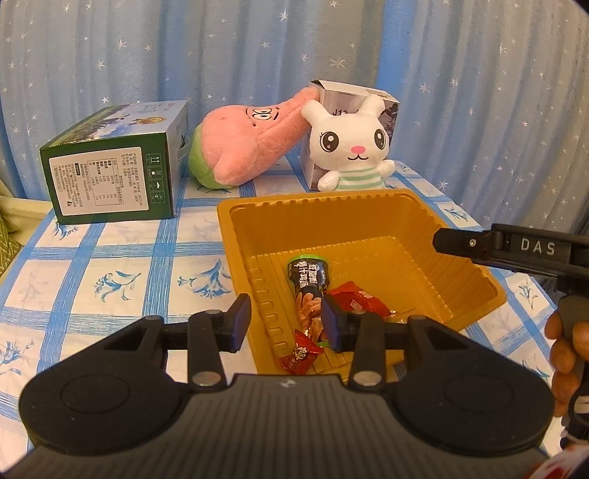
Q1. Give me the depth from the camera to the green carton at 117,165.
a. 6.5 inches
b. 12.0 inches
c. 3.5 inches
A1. b

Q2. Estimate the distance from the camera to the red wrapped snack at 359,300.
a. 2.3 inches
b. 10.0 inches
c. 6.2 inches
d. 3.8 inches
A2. b

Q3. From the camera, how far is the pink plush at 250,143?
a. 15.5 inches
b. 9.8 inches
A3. a

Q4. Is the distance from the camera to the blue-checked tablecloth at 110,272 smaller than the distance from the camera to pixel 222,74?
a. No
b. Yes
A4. b

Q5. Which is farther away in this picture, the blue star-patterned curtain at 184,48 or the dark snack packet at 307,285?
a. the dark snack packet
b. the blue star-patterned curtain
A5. b

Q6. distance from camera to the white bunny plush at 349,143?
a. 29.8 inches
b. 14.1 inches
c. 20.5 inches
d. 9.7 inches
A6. b

